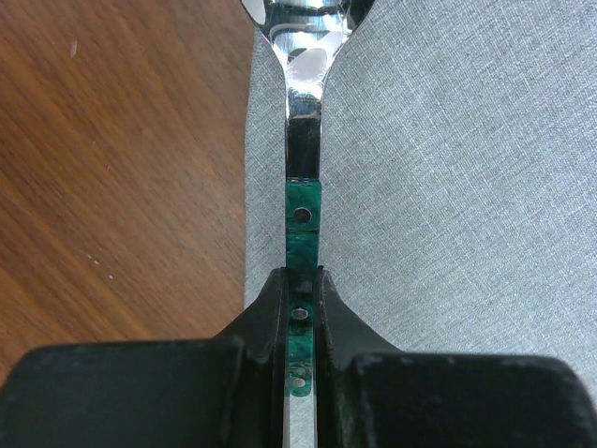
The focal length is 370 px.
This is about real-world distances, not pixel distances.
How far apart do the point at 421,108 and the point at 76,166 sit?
0.511 ft

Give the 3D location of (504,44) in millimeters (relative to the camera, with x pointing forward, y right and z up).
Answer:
(148, 84, 73)

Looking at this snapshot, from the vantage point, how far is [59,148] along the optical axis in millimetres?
166

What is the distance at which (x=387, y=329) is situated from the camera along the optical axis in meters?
0.196

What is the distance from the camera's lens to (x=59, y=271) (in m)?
0.188

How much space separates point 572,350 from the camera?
0.662 feet

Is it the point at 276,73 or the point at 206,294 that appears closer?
the point at 276,73

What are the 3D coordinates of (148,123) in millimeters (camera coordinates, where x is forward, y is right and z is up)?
(162, -65, 44)

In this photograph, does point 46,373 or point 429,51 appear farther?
point 429,51

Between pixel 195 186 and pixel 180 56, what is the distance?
5.5 centimetres

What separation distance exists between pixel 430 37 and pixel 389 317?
13.3 cm

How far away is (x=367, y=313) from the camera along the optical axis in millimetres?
193

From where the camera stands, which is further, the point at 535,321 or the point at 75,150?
the point at 535,321

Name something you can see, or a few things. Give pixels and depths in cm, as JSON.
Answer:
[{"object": "green-handled spoon", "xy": [302, 112], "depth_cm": 11.8}]

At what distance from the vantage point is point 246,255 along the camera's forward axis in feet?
0.598

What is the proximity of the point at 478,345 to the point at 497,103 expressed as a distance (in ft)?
0.506

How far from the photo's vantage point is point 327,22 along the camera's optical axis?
0.362ft

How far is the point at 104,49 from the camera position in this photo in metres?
0.151
